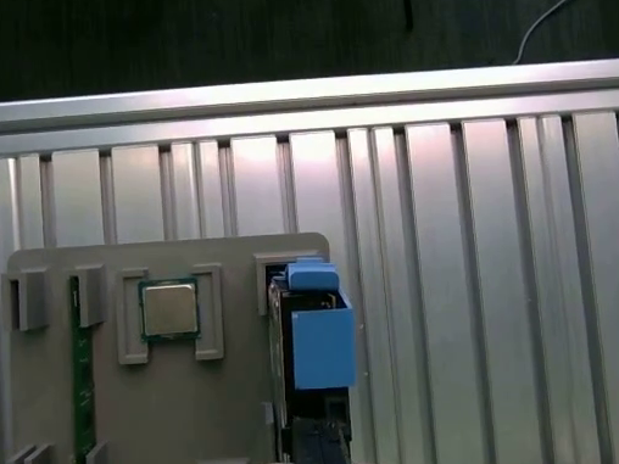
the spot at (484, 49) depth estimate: 46.7 inches.
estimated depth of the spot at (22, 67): 42.4 inches.
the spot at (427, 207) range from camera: 12.9 inches.
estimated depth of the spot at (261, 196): 12.6 inches.
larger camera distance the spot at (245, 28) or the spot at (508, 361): The spot at (245, 28).
